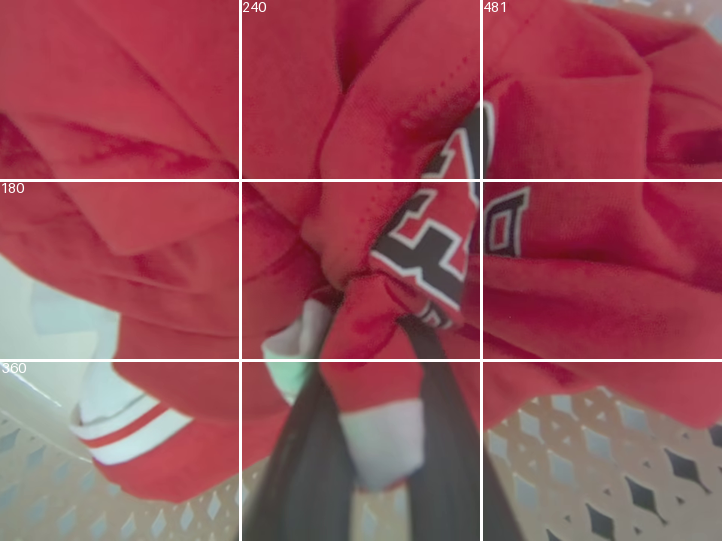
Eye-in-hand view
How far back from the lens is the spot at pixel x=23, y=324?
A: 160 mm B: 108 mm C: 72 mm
A: 160 mm

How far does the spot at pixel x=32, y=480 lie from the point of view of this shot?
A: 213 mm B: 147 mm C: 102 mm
B: 147 mm

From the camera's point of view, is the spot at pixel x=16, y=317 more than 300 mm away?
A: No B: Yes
A: No

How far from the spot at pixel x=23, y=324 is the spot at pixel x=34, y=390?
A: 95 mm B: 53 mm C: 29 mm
C: 29 mm

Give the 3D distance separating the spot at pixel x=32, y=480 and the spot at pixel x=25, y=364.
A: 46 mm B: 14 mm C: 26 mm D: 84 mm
A: 46 mm

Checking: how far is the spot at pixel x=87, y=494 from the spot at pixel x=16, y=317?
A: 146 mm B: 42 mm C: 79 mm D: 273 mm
C: 79 mm

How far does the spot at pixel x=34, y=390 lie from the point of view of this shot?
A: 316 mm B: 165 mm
B: 165 mm

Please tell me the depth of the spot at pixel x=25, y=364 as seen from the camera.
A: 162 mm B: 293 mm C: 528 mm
A: 162 mm

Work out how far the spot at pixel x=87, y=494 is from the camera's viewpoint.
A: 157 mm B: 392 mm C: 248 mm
A: 157 mm

